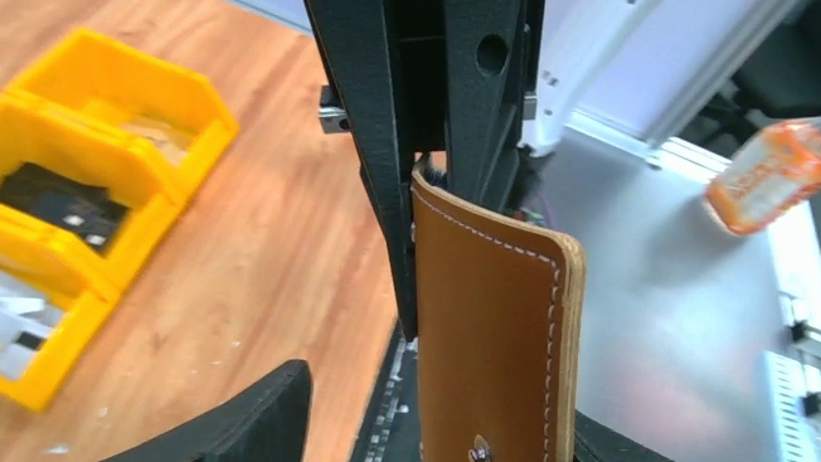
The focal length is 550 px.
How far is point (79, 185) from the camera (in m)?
0.540
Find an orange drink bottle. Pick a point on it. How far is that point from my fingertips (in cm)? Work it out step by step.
Where the fingertips would meet: at (398, 375), depth ≈ 14.9 cm
Orange drink bottle: at (786, 163), depth ≈ 69.5 cm
Ahead = object depth − fingertip depth = 69.5 − 14.9 = 54.6 cm
Right of the fingertips ≈ 49.9 cm
Down from the fingertips ≈ -20.6 cm
Total distance = √(ahead² + right² + down²) = √(54.6² + 49.9² + (-20.6)²) = 76.8 cm
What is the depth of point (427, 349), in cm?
14.7
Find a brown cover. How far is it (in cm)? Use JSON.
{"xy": [500, 267], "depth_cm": 9.5}
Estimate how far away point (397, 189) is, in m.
0.152
